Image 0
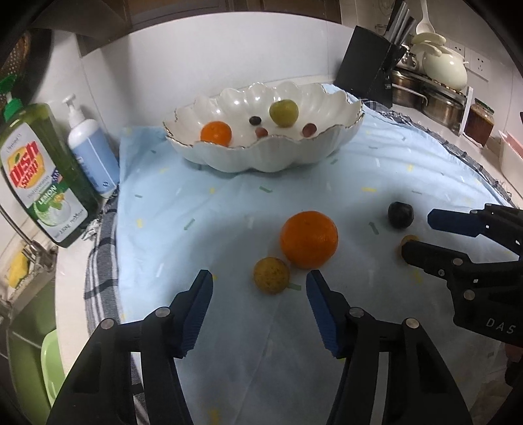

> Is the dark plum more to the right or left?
Right
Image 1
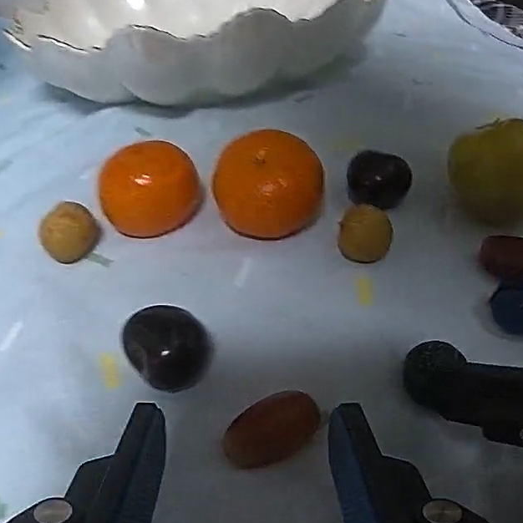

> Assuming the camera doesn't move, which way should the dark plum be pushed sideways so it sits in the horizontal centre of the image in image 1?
Right
